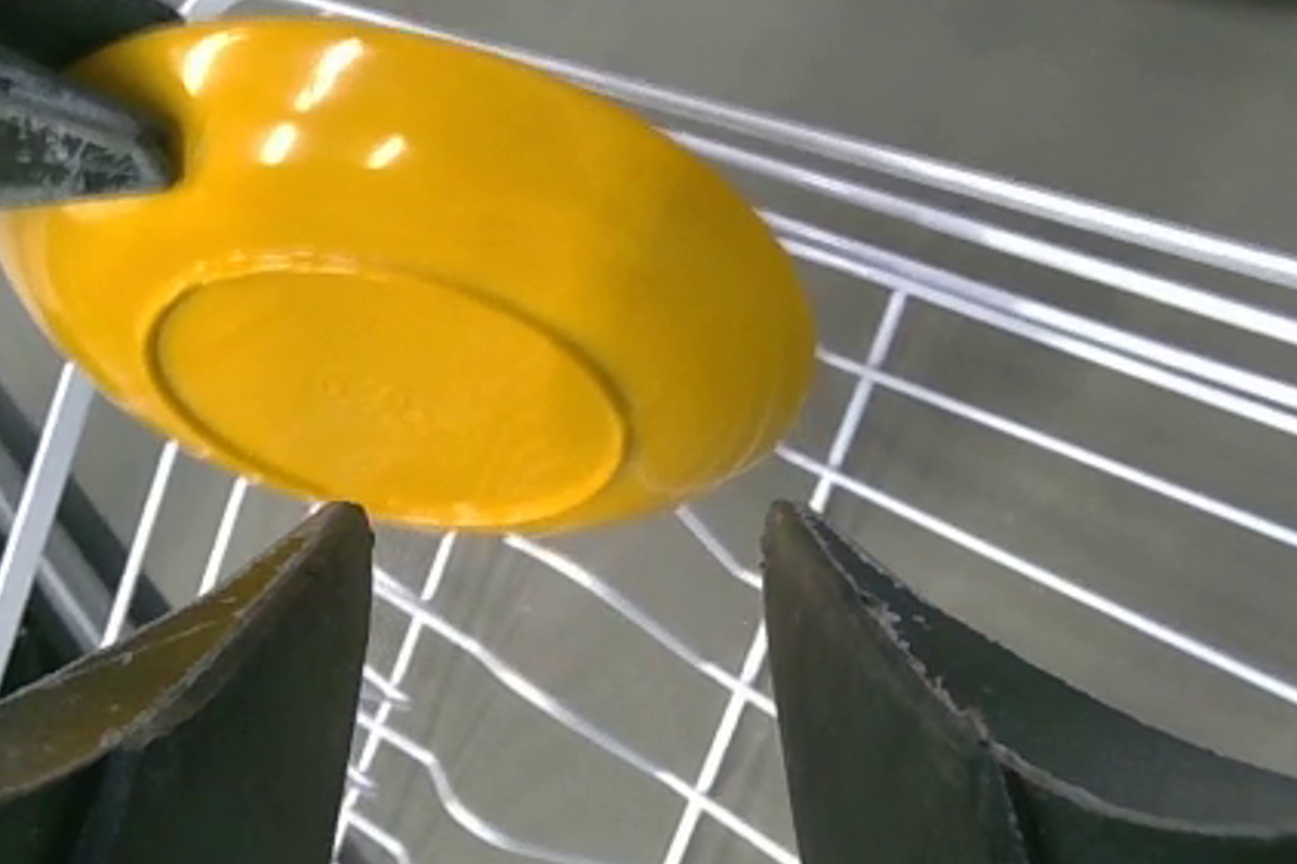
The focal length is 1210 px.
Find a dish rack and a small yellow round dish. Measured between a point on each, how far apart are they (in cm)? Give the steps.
Dish rack: at (1255, 490), depth ≈ 27.0 cm
Small yellow round dish: at (428, 290), depth ≈ 18.0 cm
Difference in the image plane ≈ 17.8 cm
Depth difference = 27.0 - 18.0 = 9.0 cm
Total distance = √(difference in the image plane² + depth difference²) = √(17.8² + 9.0²) = 19.9 cm
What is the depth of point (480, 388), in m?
0.204
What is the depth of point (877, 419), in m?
0.323
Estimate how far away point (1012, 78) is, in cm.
31.5
